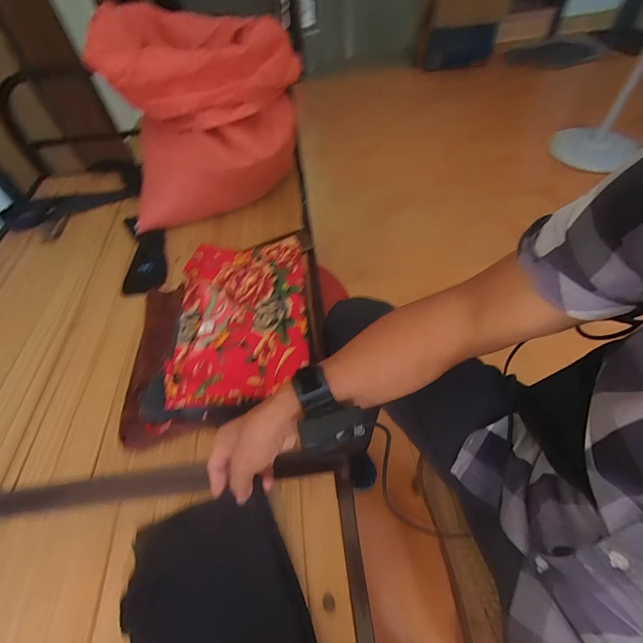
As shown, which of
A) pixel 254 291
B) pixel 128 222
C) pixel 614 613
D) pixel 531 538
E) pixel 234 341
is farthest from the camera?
pixel 128 222

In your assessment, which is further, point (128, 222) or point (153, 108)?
point (128, 222)

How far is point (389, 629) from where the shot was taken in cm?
63.7

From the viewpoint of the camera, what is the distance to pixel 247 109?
693mm

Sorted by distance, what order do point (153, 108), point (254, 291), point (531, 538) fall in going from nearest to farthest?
point (531, 538) < point (254, 291) < point (153, 108)

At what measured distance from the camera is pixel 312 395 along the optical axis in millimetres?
360

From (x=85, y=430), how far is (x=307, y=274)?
48.6 cm

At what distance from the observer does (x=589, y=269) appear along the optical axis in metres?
0.236

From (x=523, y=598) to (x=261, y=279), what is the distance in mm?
530

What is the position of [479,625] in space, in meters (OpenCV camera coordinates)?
(0.220, 0.423, 0.458)

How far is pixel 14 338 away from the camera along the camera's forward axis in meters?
0.648

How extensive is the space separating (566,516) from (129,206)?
1022 millimetres

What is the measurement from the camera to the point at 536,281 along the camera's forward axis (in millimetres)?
261

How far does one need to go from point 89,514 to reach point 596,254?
2.158 feet

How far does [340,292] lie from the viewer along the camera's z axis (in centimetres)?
117.3

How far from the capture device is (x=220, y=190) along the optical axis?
0.782 metres

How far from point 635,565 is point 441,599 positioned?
0.588m

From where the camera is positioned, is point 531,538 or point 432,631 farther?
point 432,631

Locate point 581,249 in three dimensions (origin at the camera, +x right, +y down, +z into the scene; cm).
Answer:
(18.3, -5.0, 23.6)

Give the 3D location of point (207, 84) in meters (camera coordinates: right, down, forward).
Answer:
(-0.218, -0.450, 0.652)

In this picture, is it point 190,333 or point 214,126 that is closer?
point 190,333

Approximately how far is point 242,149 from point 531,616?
0.847m

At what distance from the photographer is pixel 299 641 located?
356 mm
